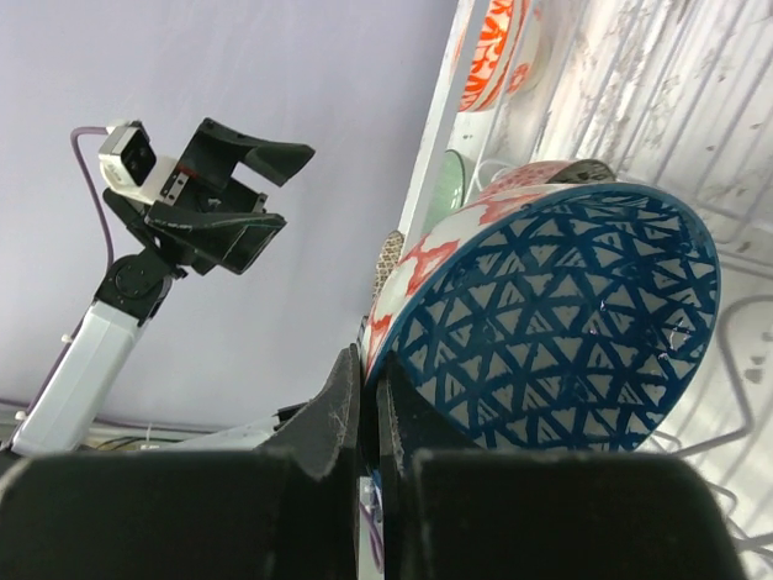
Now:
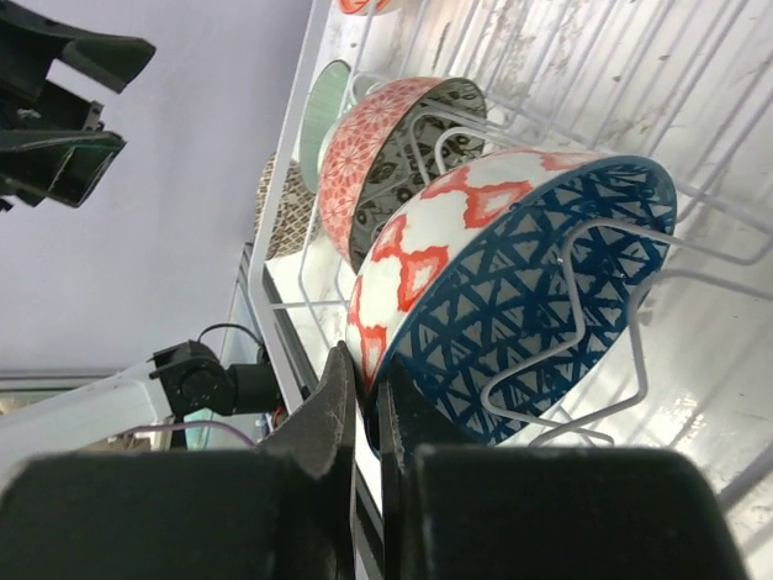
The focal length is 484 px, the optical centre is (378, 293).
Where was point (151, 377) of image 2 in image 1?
[274, 428]
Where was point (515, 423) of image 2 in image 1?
hidden
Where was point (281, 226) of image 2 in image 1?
hidden
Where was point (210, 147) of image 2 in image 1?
[337, 230]
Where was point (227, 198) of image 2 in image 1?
[349, 275]
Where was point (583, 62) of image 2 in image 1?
[679, 136]
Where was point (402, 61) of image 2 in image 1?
[509, 147]
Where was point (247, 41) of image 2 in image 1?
[373, 140]
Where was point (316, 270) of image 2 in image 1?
hidden
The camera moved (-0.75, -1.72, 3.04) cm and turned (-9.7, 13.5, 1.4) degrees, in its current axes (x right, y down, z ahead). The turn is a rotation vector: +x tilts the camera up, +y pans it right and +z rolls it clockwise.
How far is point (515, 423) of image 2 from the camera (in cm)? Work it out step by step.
Same point in image 1: hidden, so can't triangulate
Estimated depth ≈ 18.6 cm
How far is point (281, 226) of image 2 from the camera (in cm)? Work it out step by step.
Same point in image 1: hidden, so can't triangulate
Estimated depth ≈ 48.2 cm
